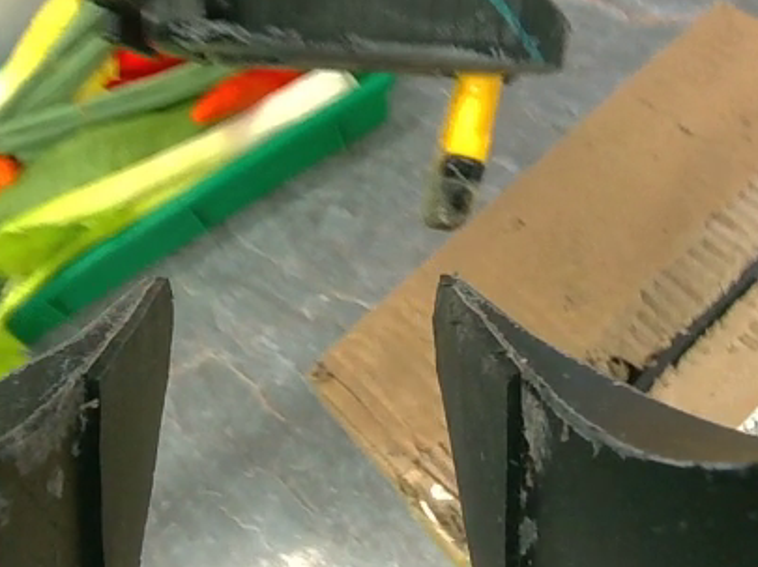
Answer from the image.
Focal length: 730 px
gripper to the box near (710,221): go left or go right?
Right, no doubt.
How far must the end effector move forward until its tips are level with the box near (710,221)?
95 millimetres forward.
